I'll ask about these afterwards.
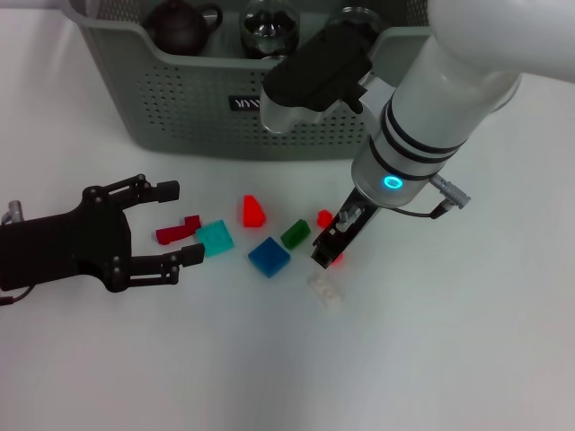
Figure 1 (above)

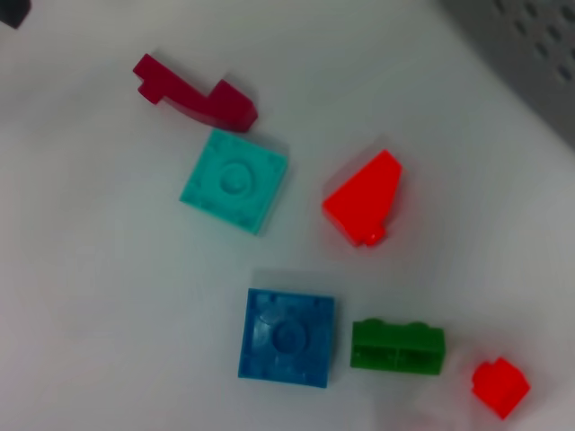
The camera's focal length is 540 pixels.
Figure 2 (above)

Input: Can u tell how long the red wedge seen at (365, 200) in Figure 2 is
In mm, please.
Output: 31
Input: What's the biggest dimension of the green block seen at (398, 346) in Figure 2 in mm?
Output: 31
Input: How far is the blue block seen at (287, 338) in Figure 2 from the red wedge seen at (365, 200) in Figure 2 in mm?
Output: 57
